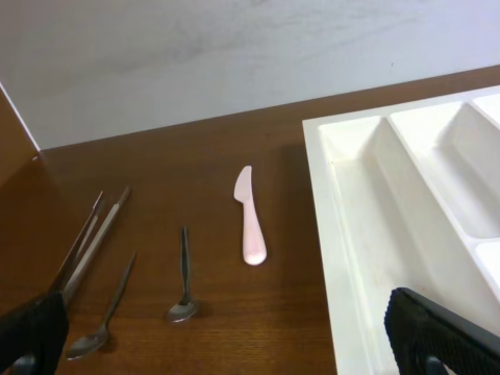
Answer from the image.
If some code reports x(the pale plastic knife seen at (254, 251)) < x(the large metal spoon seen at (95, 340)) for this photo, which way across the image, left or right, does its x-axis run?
left
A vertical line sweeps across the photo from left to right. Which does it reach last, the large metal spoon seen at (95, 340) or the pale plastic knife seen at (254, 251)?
the pale plastic knife
